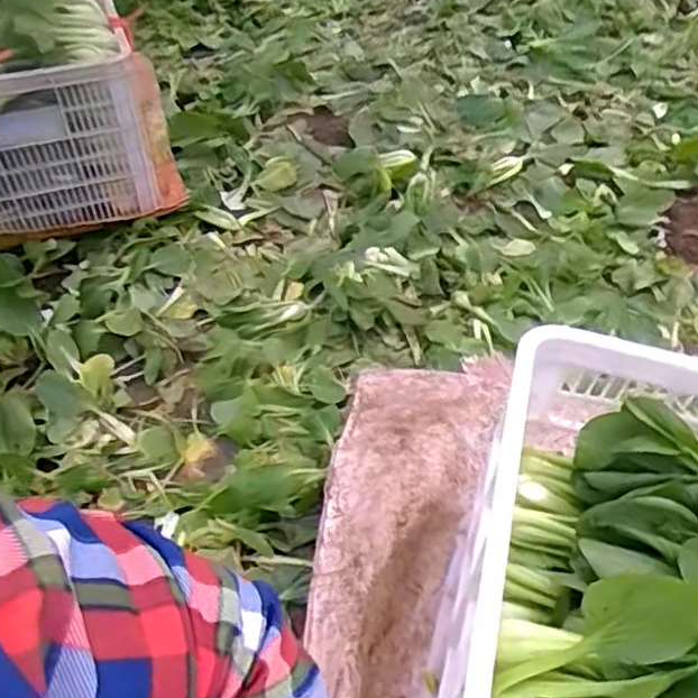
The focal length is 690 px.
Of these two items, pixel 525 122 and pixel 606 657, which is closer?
pixel 606 657

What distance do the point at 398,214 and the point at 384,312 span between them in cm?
30.3

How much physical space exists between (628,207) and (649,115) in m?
0.424

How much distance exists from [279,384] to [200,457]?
0.548ft

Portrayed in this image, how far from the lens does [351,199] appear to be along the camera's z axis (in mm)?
1456

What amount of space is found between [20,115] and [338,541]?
2.856 ft

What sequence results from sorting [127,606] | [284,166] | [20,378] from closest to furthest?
[127,606], [20,378], [284,166]

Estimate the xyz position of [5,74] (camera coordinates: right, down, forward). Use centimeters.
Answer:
(-53.8, -42.8, 108.5)

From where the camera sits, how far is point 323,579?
2.515ft

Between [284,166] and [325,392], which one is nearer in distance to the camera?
[325,392]

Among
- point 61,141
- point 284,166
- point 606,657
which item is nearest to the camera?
point 606,657

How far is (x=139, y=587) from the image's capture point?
241 millimetres

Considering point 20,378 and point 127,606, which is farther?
point 20,378

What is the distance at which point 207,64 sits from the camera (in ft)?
6.071

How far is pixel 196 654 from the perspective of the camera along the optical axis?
239 mm

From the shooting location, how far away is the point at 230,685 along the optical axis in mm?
250

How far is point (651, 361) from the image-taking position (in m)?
0.677

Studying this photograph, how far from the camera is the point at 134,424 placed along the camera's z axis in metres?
1.026

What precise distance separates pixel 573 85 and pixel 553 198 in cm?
55.7

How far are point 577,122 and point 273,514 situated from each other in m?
1.297

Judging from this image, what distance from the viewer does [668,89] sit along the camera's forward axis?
183.7cm

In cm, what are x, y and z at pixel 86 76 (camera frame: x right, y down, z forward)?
(-42.4, -43.9, 112.4)

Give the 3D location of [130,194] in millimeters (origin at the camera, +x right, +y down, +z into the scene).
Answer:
(-410, -288, 1300)
